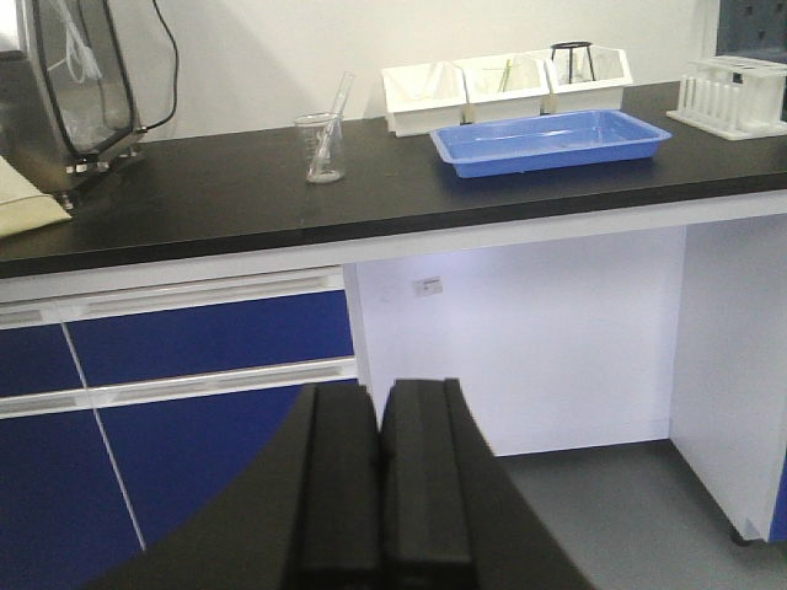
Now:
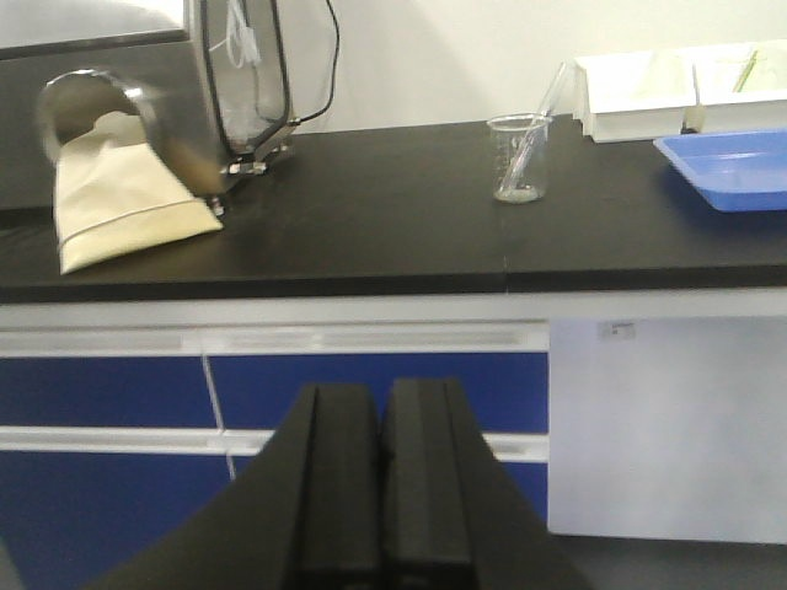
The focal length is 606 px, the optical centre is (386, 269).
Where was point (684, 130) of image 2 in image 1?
[463, 123]
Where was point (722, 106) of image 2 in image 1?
[487, 103]
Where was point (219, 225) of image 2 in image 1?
[69, 216]
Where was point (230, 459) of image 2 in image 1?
[96, 412]
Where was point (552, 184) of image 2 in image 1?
[352, 168]
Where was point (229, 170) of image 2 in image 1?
[75, 169]
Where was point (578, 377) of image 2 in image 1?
[402, 330]
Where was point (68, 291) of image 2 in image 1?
out of view
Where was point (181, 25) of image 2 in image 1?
[17, 46]
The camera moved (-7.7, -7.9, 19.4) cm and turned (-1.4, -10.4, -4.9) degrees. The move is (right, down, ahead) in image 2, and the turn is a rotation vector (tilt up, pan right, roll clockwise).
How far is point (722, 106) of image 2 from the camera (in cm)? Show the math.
Match in image 1: (487, 103)
Lens distortion: small
With the camera's turn undone = (487, 103) rotated by (1.4, 10.4, 4.9) degrees = (622, 93)
Shift in x = 622 - 722 = -100 px
Pixels from centre = 622 - 386 = 236 px
Depth = (focal length * move right - pixels from centre * move ahead) / shift = (606 * (-7.7) - 236 * 19.4) / (-100) = (-4666.2 - 4578.4) / (-100) = -9244.6 / (-100) = 92.4 cm
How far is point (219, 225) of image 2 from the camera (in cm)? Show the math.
Match in image 1: (69, 216)
Lens distortion: small
With the camera's turn undone = (69, 216) rotated by (1.4, 10.4, 4.9) degrees = (203, 185)
Shift in y = 185 - 225 = -40 px
Pixels from centre = 185 - 269 = -84 px
Depth = (focal length * move down - pixels from centre * move ahead) / shift = (606 * (-7.9) - (-84) * 19.4) / (-40) = (-4787.4 - (-1629.6)) / (-40) = -3157.8 / (-40) = 78.9 cm
